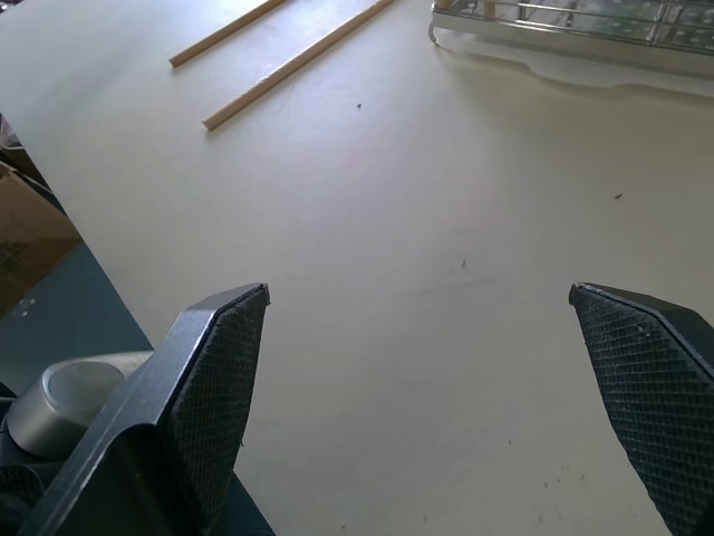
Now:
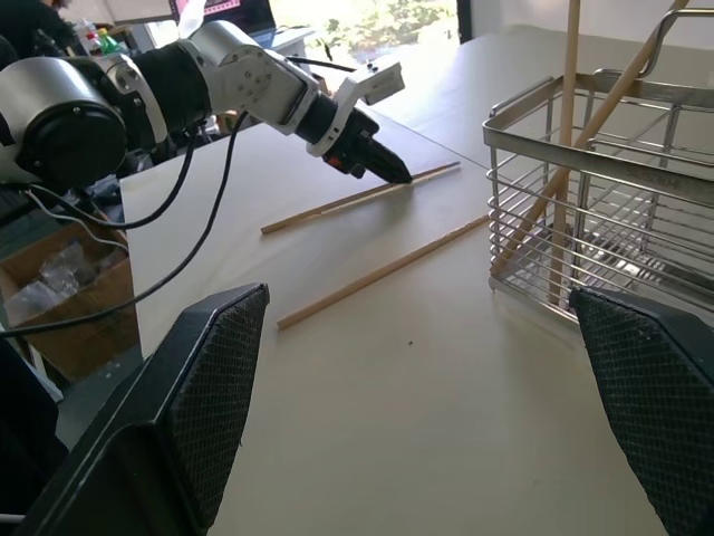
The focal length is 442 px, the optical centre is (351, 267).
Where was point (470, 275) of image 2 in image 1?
[406, 37]
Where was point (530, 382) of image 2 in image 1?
[490, 108]
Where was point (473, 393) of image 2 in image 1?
[435, 131]
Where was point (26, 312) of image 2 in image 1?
out of view
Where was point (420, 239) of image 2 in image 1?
[343, 19]
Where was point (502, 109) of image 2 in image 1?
out of view
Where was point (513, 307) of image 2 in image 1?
[458, 53]
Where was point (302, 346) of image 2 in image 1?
[240, 139]
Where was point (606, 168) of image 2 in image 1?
out of view
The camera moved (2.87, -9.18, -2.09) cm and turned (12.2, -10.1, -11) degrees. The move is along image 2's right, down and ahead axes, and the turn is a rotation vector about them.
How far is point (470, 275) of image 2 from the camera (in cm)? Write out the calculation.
In image 1: (406, 37)
Lens distortion: small
Corrected for the turn = (406, 37) rotated by (-12.2, 10.1, 11) degrees = (513, 160)
Parallax in y = 160 − 275 = -115 px
Pixels from centre = 160 − 267 = -107 px
Depth = (focal length × move down − pixels from centre × move ahead) / parallax = (442 × (-9.18) − (-107) × (-2.09)) / (-115) = (-4057.56 − 223.63) / (-115) = -4281.19 / (-115) = 37.2 cm
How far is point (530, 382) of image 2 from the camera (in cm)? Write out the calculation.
In image 1: (490, 108)
Lens distortion: small
Corrected for the turn = (490, 108) rotated by (-12.2, 10.1, 11) degrees = (593, 237)
Parallax in y = 237 − 382 = -145 px
Pixels from centre = 237 − 267 = -30 px
Depth = (focal length × move down − pixels from centre × move ahead) / parallax = (442 × (-9.18) − (-30) × (-2.09)) / (-145) = (-4057.56 − 62.7) / (-145) = -4120.26 / (-145) = 28.4 cm
